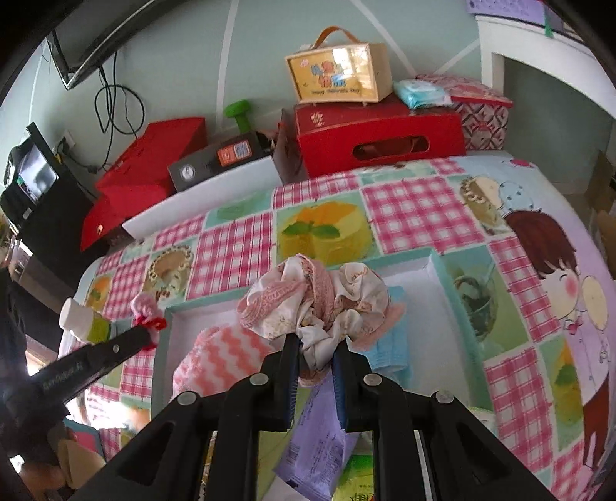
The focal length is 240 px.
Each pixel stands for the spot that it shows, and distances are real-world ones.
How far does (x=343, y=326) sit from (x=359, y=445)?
0.096m

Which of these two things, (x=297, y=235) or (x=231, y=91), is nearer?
(x=297, y=235)

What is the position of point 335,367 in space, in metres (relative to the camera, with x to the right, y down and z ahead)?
(0.009, 0.039, 0.092)

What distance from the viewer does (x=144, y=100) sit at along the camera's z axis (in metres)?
0.422

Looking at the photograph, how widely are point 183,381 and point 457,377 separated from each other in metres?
0.212

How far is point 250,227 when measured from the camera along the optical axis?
31.2 centimetres

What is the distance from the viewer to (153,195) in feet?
1.267

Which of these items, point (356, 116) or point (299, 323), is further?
point (356, 116)

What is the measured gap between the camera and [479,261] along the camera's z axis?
0.660 ft

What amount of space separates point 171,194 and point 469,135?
0.672 m

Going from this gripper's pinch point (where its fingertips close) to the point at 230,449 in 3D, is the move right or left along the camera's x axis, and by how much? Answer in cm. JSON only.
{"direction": "left", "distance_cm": 2.1}

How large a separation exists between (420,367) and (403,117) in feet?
1.323

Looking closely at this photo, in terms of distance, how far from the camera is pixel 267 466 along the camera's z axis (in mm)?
142

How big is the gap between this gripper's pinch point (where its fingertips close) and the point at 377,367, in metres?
0.055

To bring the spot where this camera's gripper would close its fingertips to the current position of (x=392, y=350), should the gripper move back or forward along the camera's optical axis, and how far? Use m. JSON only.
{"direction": "forward", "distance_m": 0.019}

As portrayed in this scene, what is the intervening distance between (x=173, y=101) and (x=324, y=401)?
0.766 metres

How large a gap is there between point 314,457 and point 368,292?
11.7 centimetres

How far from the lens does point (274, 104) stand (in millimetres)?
518

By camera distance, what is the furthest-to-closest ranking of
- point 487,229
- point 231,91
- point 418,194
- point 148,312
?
point 231,91 → point 418,194 → point 487,229 → point 148,312

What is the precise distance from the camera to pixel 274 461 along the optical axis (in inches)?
5.67

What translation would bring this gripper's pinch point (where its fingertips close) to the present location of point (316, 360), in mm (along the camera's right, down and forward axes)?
(1, 5, -25)

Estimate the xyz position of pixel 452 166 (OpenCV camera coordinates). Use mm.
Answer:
(214, -160, 287)

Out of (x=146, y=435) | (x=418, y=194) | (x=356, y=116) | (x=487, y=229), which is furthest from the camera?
(x=356, y=116)

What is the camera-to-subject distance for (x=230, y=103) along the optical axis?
49.9 centimetres

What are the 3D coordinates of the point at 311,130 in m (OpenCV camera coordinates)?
(-0.001, -0.254, 0.370)

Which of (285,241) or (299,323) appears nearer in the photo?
(299,323)

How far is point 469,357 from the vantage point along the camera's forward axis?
14.3cm
